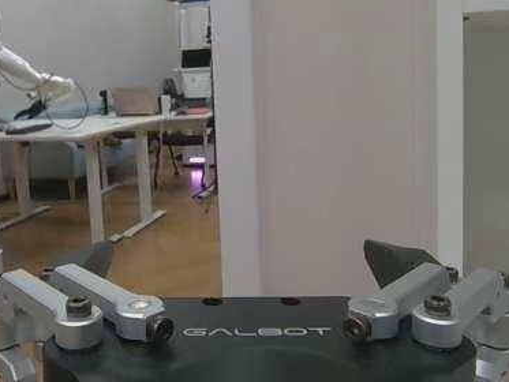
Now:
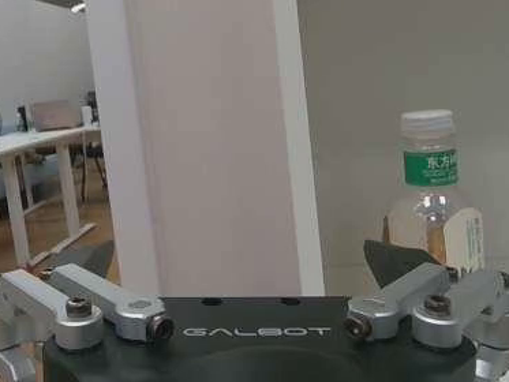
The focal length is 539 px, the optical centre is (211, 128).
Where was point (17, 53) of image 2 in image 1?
[101, 38]
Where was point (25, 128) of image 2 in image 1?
[105, 112]
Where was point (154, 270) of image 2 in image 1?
[258, 287]
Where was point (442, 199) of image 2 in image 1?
out of view
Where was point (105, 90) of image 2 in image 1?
[225, 106]
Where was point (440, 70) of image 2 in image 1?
out of view
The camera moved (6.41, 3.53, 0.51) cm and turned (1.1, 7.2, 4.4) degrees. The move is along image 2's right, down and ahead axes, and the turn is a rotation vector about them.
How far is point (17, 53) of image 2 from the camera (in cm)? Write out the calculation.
In image 1: (101, 38)
Lens distortion: small
With the camera's turn undone = (101, 38) rotated by (-1.1, -7.2, -4.4) degrees = (22, 57)
Shift in x = 22 - 17 = 5 px, too small to triangulate
Estimated depth ≈ 563.3 cm
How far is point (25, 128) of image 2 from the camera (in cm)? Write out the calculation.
In image 1: (105, 112)
Lens distortion: small
With the camera's turn undone = (105, 112) rotated by (-1.1, -7.2, -4.4) degrees = (32, 133)
Shift in x = 32 - 25 = 7 px, too small to triangulate
Estimated depth ≈ 437.8 cm
